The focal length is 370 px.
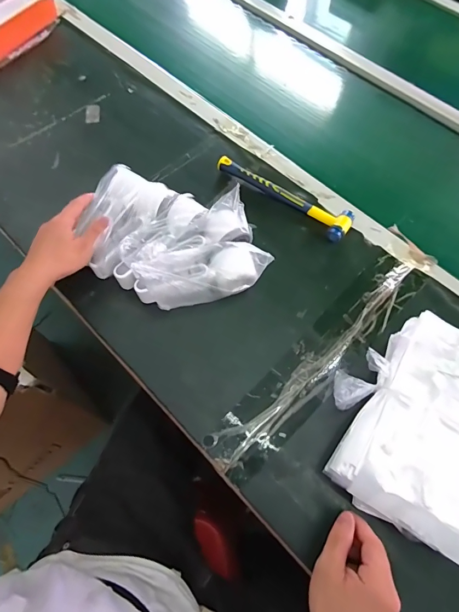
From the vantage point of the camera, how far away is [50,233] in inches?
19.17

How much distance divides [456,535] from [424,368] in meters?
0.171

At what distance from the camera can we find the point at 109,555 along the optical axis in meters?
0.539

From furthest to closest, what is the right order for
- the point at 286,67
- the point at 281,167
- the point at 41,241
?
the point at 286,67 → the point at 281,167 → the point at 41,241

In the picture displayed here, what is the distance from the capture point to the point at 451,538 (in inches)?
14.82

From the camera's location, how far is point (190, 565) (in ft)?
1.763

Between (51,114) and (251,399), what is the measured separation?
0.656m

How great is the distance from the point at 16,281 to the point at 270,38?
1738mm

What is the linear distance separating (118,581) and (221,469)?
0.213 m

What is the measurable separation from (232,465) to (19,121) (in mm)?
708

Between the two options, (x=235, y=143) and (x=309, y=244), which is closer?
(x=309, y=244)

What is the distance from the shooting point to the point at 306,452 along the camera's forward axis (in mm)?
458

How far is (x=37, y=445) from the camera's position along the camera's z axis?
3.070ft

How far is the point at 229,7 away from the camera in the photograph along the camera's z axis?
162.6cm

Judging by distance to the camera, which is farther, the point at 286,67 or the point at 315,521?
the point at 286,67

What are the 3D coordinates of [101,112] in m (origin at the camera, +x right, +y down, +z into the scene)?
(-0.246, -0.372, 0.711)

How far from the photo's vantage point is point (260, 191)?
61.5 cm

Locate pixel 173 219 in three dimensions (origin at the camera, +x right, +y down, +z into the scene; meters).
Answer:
(-0.081, -0.125, 0.535)

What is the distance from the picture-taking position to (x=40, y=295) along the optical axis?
1.528ft

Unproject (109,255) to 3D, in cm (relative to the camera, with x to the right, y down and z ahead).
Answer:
(-16.7, -7.0, 51.8)

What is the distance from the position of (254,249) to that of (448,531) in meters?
0.387

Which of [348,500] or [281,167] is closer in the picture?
[348,500]

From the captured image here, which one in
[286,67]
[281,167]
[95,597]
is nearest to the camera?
[95,597]
